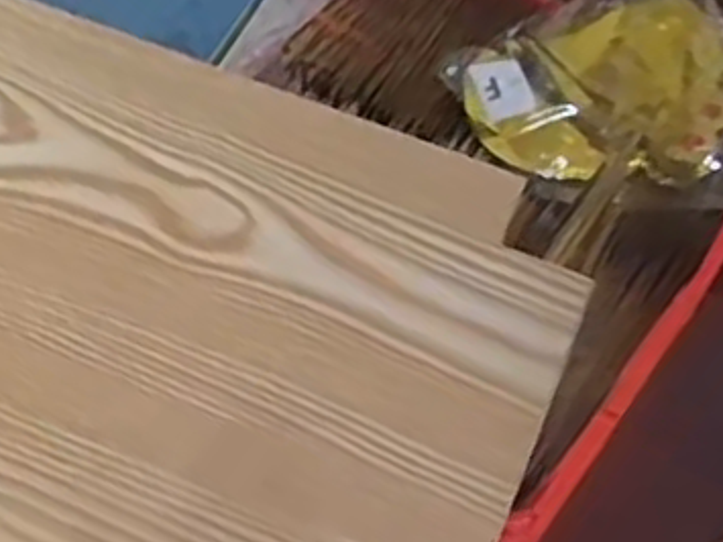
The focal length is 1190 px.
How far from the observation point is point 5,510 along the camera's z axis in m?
0.422

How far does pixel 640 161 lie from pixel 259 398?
20.00 inches

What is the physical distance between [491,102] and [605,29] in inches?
4.72

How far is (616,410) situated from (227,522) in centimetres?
41.7

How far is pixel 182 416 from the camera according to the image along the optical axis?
18.01 inches

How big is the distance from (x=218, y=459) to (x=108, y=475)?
42 mm

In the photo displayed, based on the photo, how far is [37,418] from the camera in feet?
1.468

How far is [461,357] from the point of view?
49.3 centimetres

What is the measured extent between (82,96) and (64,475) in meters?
0.195

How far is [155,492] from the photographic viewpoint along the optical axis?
1.432 ft

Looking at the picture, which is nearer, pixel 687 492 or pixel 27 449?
pixel 27 449

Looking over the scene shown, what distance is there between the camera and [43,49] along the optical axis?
0.563 m

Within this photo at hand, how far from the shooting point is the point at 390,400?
474mm

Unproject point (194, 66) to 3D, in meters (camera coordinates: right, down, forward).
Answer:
(-0.080, -0.098, 0.566)

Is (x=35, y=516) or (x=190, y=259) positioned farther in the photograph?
(x=190, y=259)

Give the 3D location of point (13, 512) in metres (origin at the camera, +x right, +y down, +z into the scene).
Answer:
(-0.127, 0.089, 0.422)

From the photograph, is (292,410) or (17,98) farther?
(17,98)

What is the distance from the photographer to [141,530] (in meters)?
0.426

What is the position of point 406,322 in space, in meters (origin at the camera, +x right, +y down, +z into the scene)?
(0.018, 0.022, 0.499)

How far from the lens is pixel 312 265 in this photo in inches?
20.00

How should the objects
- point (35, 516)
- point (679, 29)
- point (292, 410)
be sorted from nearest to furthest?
point (35, 516) → point (292, 410) → point (679, 29)

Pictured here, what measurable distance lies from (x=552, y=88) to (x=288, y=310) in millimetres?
497

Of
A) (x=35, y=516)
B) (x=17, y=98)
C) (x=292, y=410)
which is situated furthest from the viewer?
(x=17, y=98)
